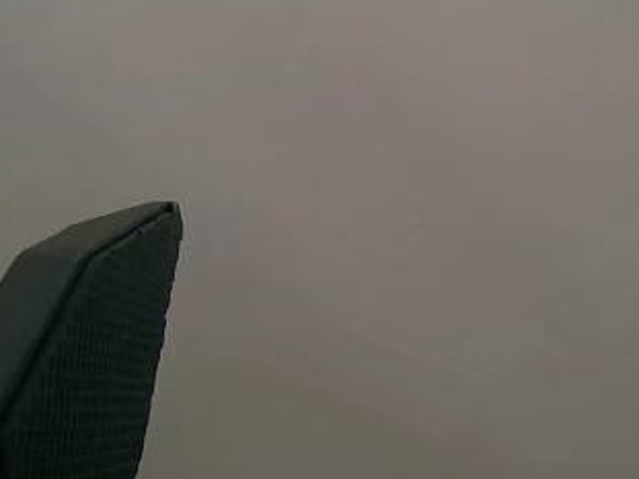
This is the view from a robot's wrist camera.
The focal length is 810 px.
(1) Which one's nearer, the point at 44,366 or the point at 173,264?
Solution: It looks like the point at 44,366 is nearer.
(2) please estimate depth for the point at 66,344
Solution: Somewhere near 0.071 meters.
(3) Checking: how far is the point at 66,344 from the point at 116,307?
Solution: They're about 0.012 meters apart.
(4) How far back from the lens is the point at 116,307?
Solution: Approximately 0.082 meters.
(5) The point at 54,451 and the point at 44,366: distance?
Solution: Just about 0.007 meters.
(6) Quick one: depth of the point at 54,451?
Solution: The camera is 0.068 meters from the point at 54,451.
